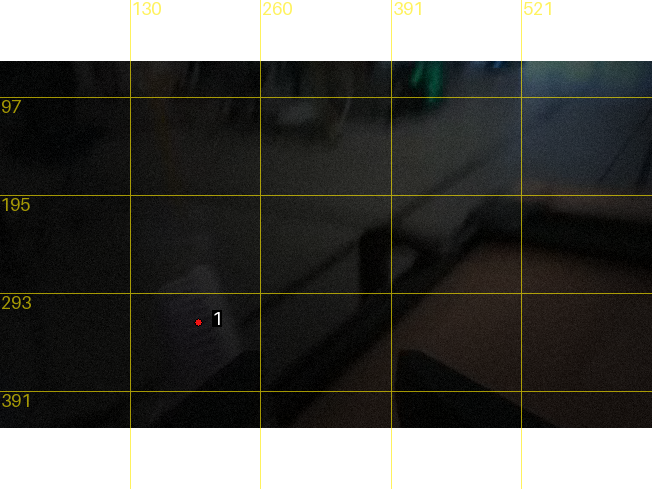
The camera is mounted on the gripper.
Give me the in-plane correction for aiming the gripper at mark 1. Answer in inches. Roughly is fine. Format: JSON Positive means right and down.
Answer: {"right_in": -1, "down_in": 0}
